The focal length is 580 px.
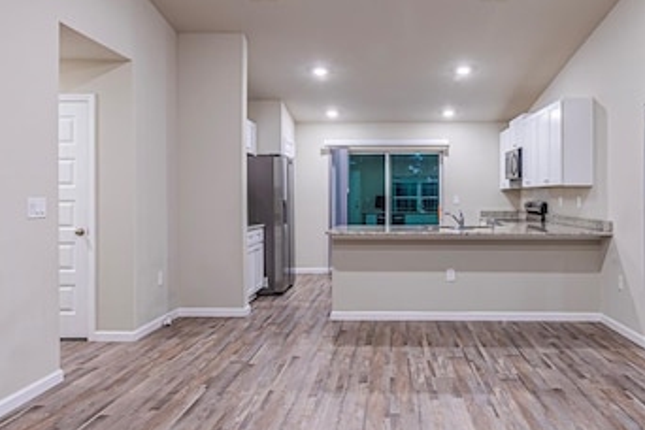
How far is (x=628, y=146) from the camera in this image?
467 centimetres

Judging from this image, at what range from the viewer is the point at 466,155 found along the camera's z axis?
895 centimetres

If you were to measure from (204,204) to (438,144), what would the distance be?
4.42 meters

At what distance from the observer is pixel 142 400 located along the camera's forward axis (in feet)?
11.9

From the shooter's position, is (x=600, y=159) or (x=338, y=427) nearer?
(x=338, y=427)

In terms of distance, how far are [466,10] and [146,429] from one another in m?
4.19

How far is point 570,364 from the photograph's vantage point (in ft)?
13.3

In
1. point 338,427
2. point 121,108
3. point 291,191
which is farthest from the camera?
point 291,191

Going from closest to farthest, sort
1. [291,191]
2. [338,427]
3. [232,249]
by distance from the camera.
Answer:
1. [338,427]
2. [232,249]
3. [291,191]

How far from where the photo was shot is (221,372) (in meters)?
4.13

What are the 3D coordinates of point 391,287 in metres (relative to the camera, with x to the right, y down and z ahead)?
(0.68, 0.69, 5.60)

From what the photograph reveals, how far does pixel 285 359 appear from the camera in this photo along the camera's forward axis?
174 inches

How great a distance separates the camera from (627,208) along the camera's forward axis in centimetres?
471

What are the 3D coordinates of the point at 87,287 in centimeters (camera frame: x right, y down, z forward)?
(-190, 59, 504)

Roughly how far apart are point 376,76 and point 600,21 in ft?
8.50

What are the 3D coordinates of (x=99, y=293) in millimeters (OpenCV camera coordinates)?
(-1816, 634, 5042)

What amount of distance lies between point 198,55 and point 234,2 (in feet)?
2.76

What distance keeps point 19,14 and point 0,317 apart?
1.72 metres

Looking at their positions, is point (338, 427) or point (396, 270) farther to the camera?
point (396, 270)

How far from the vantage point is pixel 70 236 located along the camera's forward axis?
5006mm

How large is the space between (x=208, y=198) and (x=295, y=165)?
11.0ft

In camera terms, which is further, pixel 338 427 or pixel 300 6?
pixel 300 6

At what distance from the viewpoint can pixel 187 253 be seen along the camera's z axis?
5895mm
